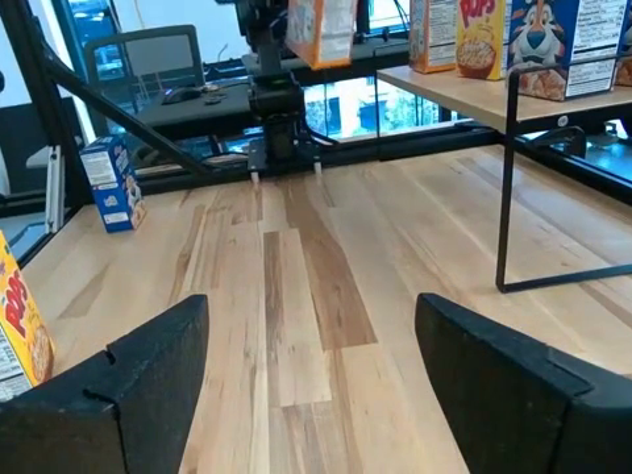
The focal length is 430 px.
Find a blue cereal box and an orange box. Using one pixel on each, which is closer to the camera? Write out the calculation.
Blue cereal box: pixel (105, 162), depth ≈ 56.6 cm
Orange box: pixel (319, 19), depth ≈ 40.7 cm
Comparison: 40.7 < 56.6
Answer: orange box
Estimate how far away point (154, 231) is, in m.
0.60
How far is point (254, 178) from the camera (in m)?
0.72
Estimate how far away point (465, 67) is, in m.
0.49
